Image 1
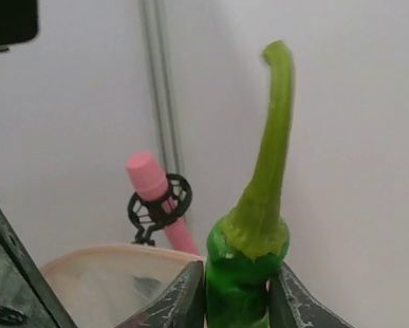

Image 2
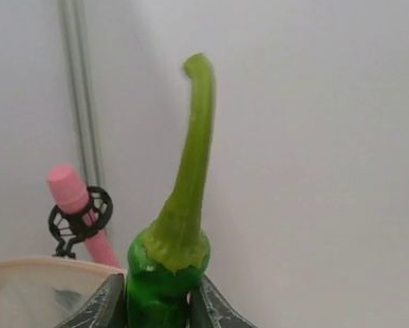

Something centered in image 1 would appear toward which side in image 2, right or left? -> left
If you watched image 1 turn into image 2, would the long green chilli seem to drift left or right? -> left
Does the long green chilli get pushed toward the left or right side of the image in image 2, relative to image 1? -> left
